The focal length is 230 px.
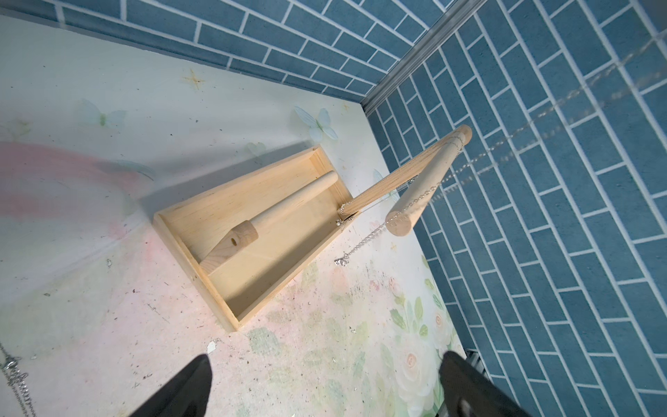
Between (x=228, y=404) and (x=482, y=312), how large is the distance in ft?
2.017

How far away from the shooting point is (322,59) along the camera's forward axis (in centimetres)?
50.7

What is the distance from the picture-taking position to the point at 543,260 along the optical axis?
0.496 metres

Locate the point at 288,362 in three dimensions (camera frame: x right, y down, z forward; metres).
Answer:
(-0.051, 0.178, 0.321)

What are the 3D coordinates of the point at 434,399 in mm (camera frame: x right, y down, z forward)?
(221, 335, 475)

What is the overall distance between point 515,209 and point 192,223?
24.70 inches

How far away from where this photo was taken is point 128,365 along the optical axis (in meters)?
0.227

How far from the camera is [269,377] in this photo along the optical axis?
0.300 meters

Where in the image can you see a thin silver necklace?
(365, 239)

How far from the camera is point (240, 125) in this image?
1.298ft

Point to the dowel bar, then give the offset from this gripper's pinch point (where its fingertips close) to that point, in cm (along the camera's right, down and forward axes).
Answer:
[422,187], offset (7.2, -7.5, 7.8)

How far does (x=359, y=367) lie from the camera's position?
389mm

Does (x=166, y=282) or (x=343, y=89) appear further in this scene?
(x=343, y=89)

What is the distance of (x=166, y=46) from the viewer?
0.371m

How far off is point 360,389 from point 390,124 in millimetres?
624

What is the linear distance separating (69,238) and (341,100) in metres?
0.579

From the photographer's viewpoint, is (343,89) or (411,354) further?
(343,89)

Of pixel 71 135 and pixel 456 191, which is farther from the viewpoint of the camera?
pixel 456 191

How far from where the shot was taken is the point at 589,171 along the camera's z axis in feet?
1.407
